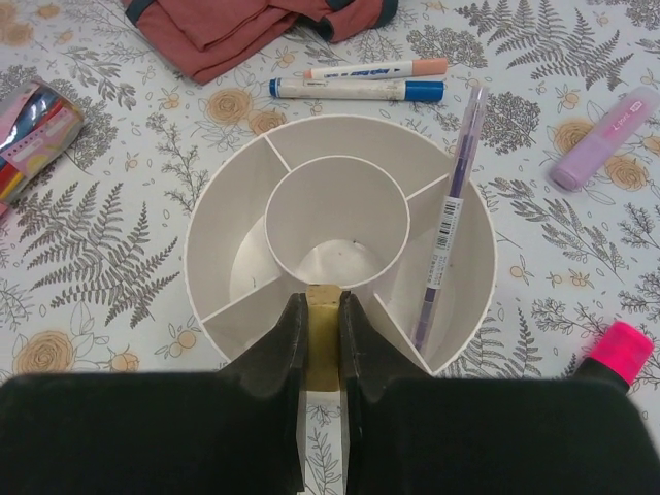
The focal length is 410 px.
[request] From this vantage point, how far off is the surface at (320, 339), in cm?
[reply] 12.8
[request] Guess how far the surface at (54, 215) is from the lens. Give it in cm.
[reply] 31.4
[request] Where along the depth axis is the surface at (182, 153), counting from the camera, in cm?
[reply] 33.0
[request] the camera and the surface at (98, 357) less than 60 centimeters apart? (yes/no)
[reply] Yes.
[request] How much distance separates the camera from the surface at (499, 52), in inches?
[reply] 14.0
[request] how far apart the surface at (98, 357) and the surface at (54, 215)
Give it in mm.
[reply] 124
